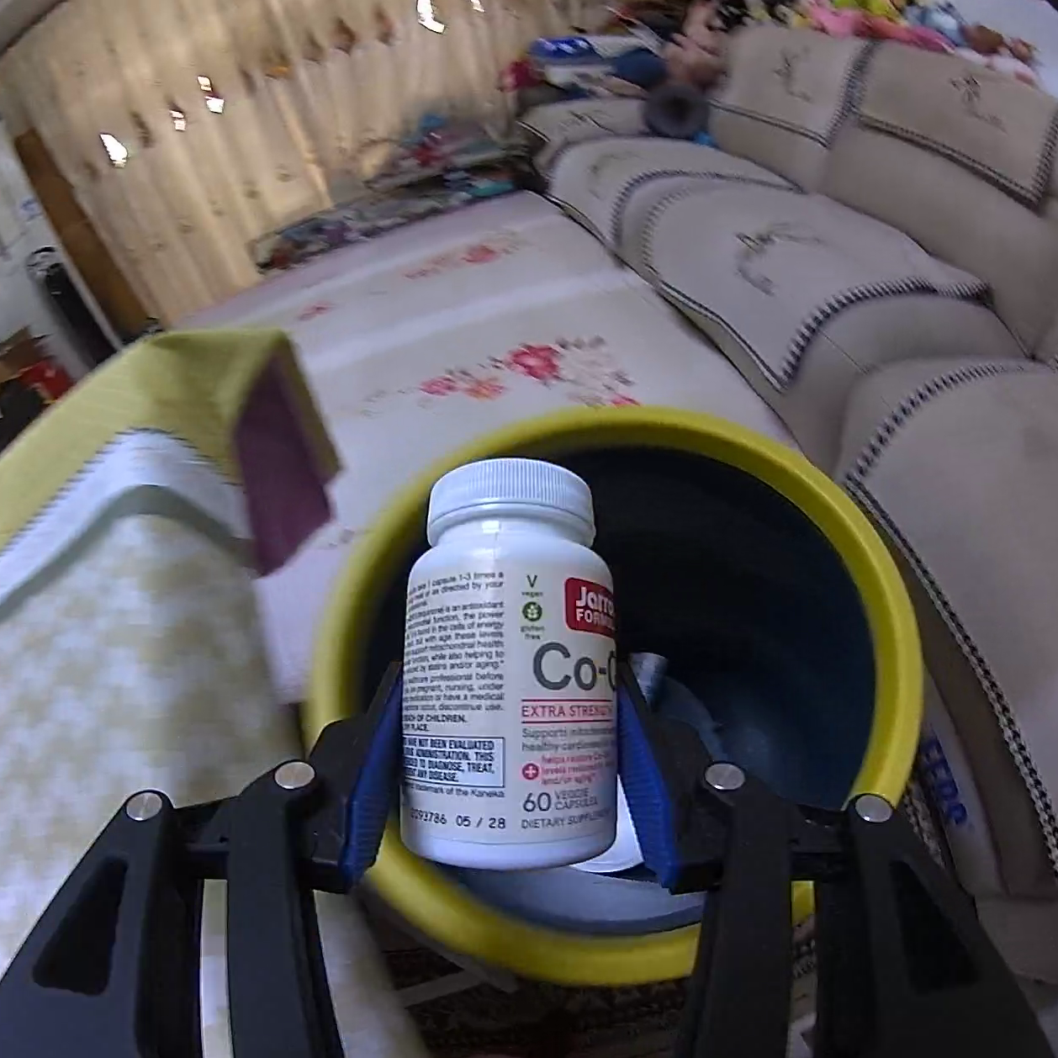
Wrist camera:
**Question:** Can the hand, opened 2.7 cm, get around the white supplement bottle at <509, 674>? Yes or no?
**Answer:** No.

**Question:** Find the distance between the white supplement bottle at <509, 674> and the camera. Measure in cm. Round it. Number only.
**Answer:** 9

